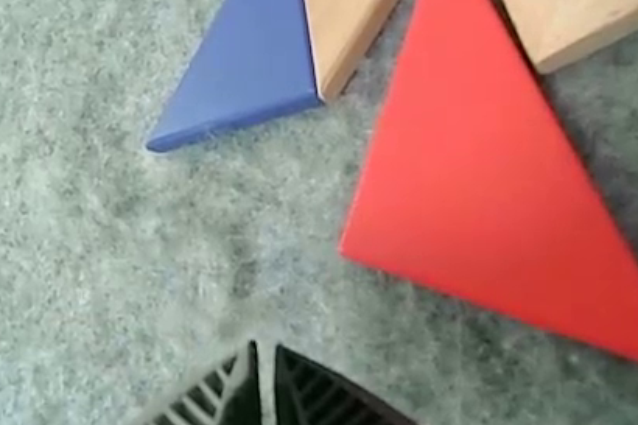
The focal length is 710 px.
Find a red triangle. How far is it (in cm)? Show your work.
Position in the image: (480, 207)
Edges: (369, 265), (574, 150)
Size in the image = √((574 - 369)² + (265 - 150)²) = 235 px
Actual size ≈ 3.9 cm
Depth = focal length × actual size / size in the image = 710 × 3.9 / 235 = 11.8 cm
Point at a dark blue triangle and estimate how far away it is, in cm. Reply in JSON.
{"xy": [251, 75], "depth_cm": 13.8}
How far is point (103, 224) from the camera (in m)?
0.156
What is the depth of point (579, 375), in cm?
11.9
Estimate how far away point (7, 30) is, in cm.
17.3
